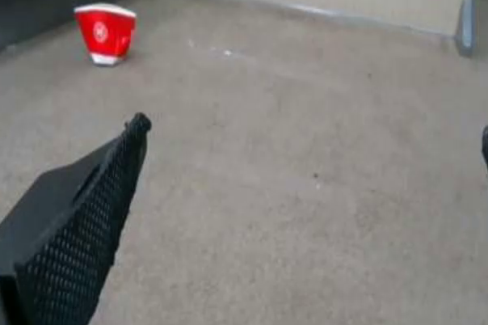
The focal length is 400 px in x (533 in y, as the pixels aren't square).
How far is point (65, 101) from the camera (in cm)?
84.7
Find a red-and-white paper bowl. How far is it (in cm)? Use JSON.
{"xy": [107, 24], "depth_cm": 96.4}
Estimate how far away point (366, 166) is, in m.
0.736
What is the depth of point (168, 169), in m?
0.693
